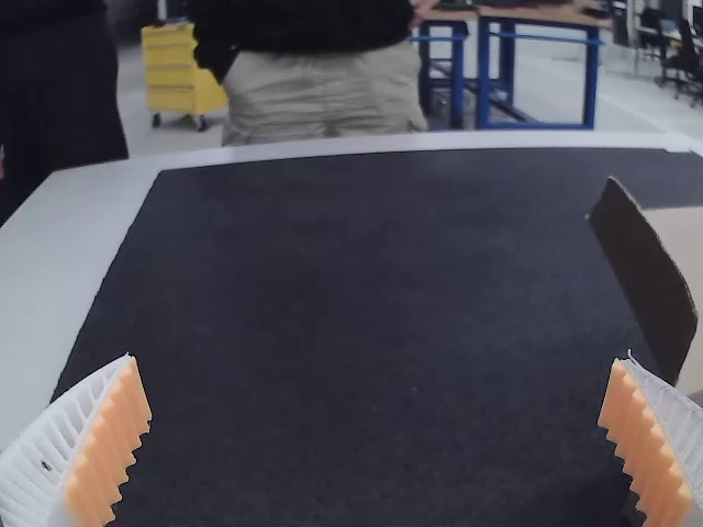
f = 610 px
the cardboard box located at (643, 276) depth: 25.8 centimetres.
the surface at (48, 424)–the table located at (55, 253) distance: 67.0 centimetres.
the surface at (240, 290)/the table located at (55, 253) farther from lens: The table located at (55, 253).
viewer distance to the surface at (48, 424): 9.6 centimetres.
